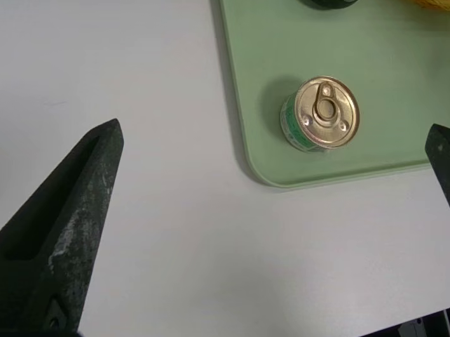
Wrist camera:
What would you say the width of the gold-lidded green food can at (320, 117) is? 7.1cm
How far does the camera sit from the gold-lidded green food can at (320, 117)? 35.8cm
